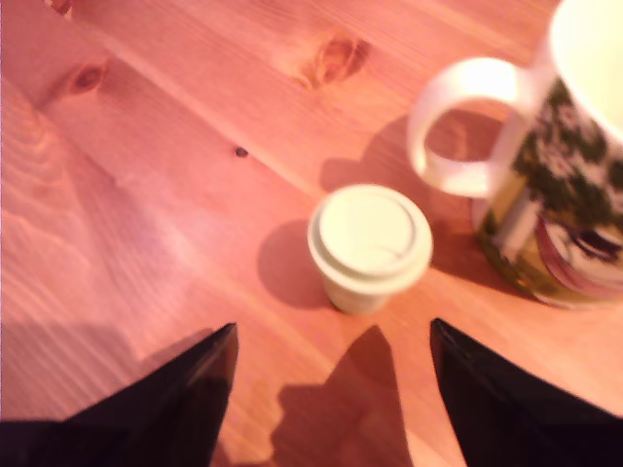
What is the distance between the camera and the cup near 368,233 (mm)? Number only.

128

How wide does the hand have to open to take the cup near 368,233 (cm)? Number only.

4

